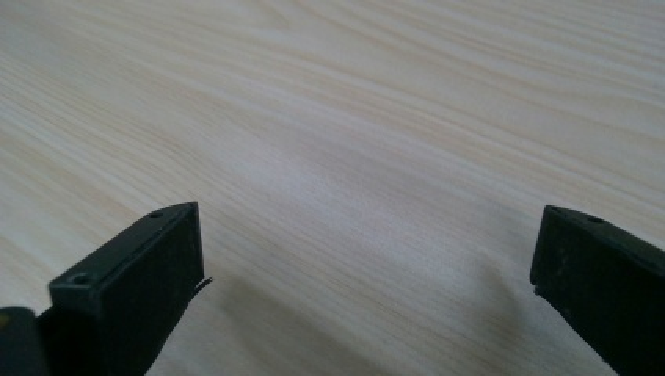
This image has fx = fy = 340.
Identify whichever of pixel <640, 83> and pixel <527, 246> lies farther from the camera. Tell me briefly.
pixel <640, 83>
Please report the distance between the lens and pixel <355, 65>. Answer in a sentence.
The camera is 146 millimetres from pixel <355, 65>.
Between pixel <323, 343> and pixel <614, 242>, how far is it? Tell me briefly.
About 73 millimetres.
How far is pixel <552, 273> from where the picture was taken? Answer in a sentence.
The camera is 79 millimetres from pixel <552, 273>.
